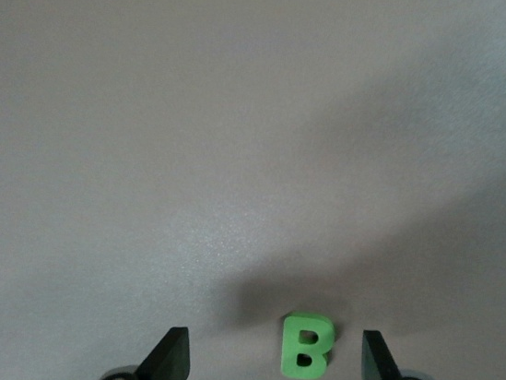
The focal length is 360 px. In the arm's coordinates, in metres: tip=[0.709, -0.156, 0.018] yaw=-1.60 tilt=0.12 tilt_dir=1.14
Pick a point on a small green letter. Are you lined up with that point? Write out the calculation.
Small green letter: at (308, 332)
Where the gripper would land: (280, 341)
Offset right in the image ≈ 0.014 m
Offset up in the image ≈ 0.001 m
Image right, in the arm's axes = (cos(yaw), sin(yaw)) = (cos(-1.60), sin(-1.60)) = (-0.029, -1.000)
Image up, in the arm's axes = (-sin(yaw), cos(yaw)) = (1.000, -0.029)
Move = offset right × image right + offset up × image up = 0.014 × (-0.029, -1.000) + 0.001 × (1.000, -0.029) = (0.001, -0.014) m
Goal = tip + move = (0.709, -0.156) + (0.001, -0.014) = (0.710, -0.170) m
Distance to move = √(0.001² + (-0.014)²) = 0.014 m
Lined up (within 0.02 m)? 0.014 < 0.02, so yes
